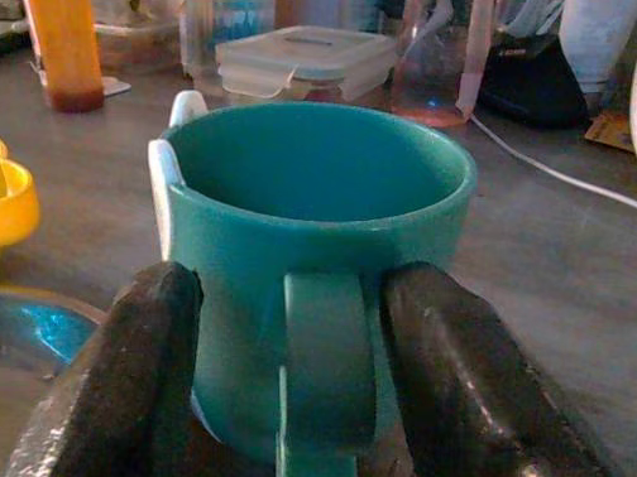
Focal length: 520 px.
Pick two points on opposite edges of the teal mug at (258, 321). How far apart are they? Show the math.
True size ≈ 11.2 cm
Edge pixels: (218, 439), (333, 105)
Size in the image = √((333 − 218)² + (439 − 105)²) = 353 px
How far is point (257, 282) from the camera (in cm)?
10.6
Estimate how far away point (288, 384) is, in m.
0.082
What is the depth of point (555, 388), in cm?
6.2
